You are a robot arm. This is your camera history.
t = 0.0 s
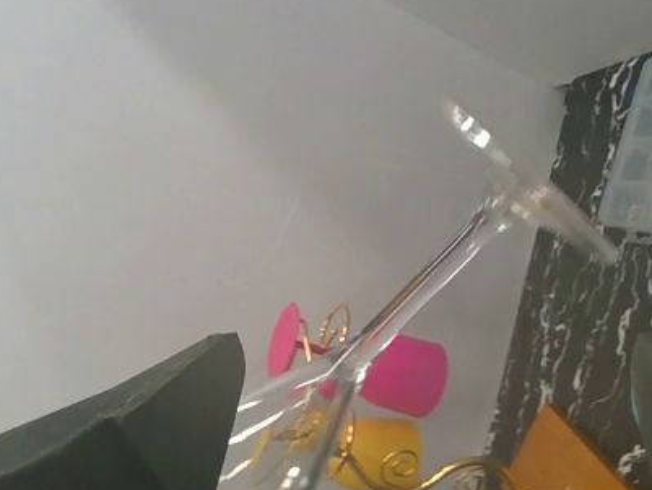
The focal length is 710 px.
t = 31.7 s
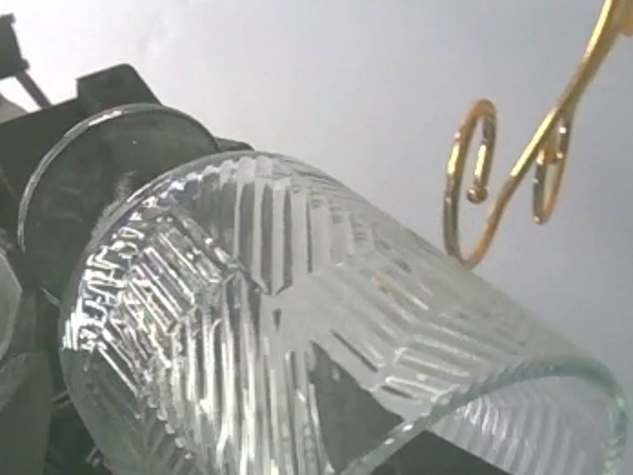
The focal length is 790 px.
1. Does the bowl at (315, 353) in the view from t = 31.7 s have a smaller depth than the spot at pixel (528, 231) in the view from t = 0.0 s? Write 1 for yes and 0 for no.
1
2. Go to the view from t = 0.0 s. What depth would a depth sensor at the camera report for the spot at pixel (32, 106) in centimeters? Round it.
Approximately 81 cm
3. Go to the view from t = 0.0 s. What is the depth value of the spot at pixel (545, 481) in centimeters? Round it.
Approximately 75 cm
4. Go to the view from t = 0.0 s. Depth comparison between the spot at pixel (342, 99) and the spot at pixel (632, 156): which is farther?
The spot at pixel (342, 99)
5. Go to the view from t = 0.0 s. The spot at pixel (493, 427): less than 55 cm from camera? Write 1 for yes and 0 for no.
0
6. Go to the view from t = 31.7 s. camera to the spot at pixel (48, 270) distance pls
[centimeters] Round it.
Approximately 17 cm
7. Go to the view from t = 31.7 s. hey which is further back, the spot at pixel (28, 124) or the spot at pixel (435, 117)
The spot at pixel (435, 117)
